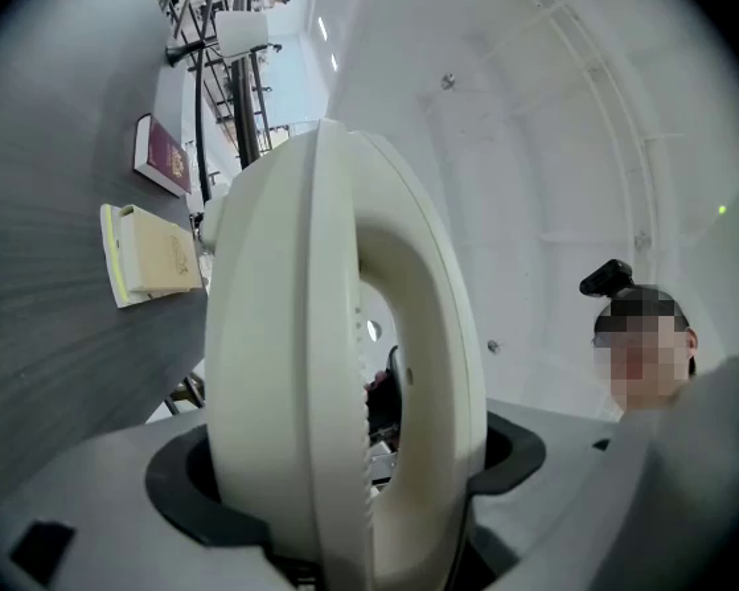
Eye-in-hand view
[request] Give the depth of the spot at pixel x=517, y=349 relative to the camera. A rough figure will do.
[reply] 2.5 metres
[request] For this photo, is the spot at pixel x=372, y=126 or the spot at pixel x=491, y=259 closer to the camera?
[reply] the spot at pixel x=491, y=259
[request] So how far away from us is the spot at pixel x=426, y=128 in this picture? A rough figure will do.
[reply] 2.9 metres
